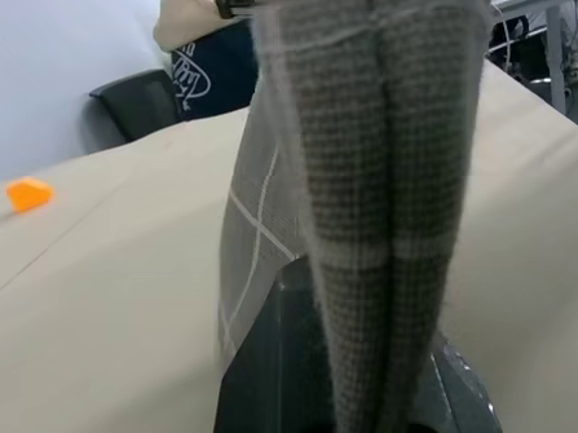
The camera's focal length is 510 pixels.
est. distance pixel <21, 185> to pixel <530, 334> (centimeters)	56.6
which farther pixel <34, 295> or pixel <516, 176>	pixel <34, 295>
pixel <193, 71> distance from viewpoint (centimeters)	105.7
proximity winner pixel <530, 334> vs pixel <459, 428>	pixel <459, 428>
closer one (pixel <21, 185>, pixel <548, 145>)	pixel <548, 145>
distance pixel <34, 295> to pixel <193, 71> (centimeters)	81.5
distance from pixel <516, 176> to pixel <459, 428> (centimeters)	23.8
